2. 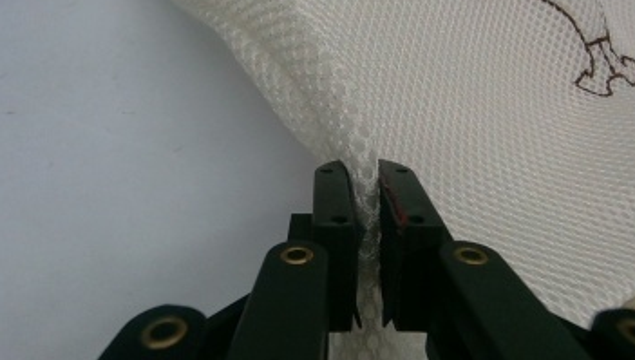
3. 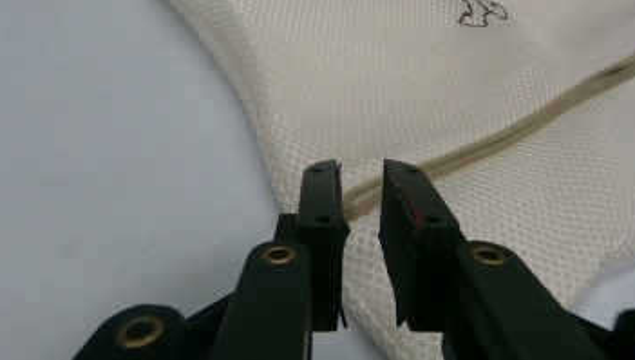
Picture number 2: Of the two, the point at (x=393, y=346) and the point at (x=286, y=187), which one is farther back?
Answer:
point at (x=286, y=187)
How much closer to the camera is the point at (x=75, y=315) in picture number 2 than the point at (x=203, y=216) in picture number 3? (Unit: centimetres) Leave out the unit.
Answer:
3.0
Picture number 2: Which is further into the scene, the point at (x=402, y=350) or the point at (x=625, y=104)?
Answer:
point at (x=625, y=104)
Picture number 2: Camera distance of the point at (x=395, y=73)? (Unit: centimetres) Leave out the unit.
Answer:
18.3
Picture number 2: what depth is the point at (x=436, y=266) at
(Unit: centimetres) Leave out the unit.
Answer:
7.6
